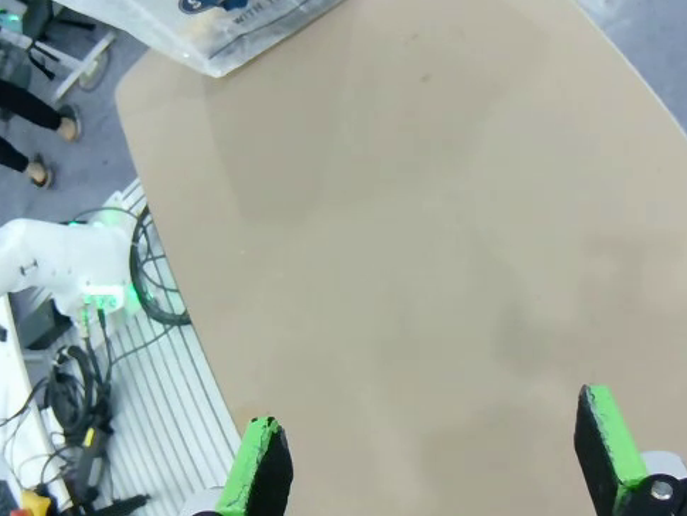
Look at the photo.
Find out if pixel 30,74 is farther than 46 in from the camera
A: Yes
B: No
A
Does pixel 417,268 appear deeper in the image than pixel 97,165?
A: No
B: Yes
A
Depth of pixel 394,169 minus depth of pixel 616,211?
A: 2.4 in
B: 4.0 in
B
